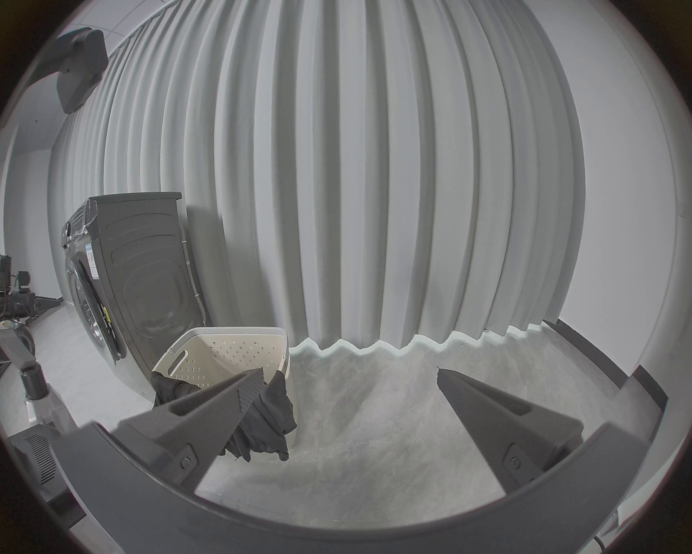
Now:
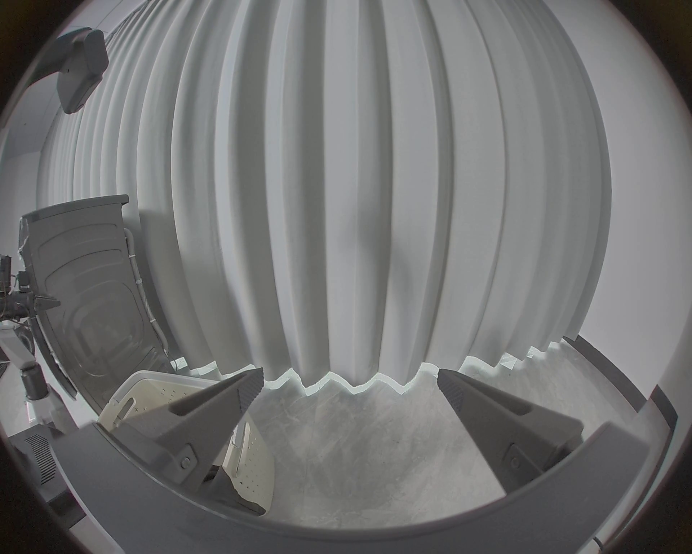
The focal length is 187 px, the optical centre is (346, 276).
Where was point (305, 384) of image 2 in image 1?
[321, 348]
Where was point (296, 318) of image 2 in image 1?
[318, 290]
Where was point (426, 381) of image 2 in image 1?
[419, 348]
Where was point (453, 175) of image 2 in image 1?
[435, 185]
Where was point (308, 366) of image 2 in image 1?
[324, 331]
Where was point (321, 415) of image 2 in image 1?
[334, 371]
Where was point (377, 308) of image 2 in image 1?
[378, 284]
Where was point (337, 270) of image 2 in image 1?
[348, 255]
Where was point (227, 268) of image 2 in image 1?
[262, 254]
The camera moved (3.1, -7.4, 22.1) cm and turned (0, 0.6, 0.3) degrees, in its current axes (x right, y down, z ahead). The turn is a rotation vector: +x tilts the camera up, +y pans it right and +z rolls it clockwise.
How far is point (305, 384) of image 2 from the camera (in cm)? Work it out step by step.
In image 1: (321, 348)
Lens distortion: too large to triangulate
Depth by eye ≈ 69.7 cm
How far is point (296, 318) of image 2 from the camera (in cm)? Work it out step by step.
In image 1: (318, 290)
Lens distortion: small
Corrected for the turn = (318, 290) rotated by (0, -0.6, -0.3) degrees = (316, 290)
Shift in y = 290 - 318 = -28 px
Pixels from centre = 290 - 276 = 14 px
Depth = (focal length · move down - pixels from centre · move ahead) / shift = (187 · (-7.4) - 14 · 22.1) / (-28) = (-1383.8 - 309.4) / (-28) = -1693.2 / (-28) = 60.5 cm
